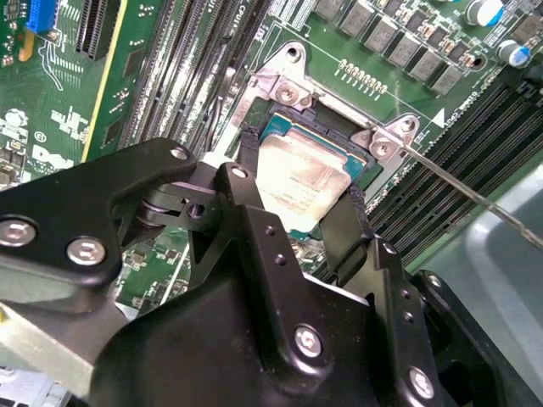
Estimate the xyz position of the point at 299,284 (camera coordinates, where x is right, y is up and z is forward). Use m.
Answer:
(0.006, -0.018, 0.073)

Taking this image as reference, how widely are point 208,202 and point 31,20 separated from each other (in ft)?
0.295

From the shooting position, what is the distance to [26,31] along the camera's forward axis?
0.117 m

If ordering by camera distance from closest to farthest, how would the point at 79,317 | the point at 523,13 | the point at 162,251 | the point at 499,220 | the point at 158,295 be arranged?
1. the point at 79,317
2. the point at 523,13
3. the point at 499,220
4. the point at 162,251
5. the point at 158,295

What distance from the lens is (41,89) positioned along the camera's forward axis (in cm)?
14.0

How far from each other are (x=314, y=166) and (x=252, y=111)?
0.034 metres

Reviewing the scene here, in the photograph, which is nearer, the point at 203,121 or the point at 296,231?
the point at 203,121

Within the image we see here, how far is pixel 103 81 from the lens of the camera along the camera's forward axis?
103 millimetres

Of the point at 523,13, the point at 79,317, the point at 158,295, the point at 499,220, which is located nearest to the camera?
the point at 79,317

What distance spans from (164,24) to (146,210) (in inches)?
2.78

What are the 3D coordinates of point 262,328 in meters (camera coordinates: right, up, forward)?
(-0.001, -0.024, 0.064)

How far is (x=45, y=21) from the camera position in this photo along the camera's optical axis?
11.9 cm

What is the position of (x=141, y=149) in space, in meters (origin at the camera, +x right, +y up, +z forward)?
(-0.037, 0.015, 0.096)

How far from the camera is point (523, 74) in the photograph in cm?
11.8

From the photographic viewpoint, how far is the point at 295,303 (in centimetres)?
6.8

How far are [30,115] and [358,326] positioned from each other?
0.159 m

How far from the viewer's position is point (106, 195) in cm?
7.5

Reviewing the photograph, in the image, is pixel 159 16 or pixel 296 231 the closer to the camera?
pixel 159 16

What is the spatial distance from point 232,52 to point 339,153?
2.28 inches

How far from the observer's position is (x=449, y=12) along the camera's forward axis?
0.380ft

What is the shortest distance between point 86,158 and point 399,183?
13.2cm

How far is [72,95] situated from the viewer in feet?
0.461
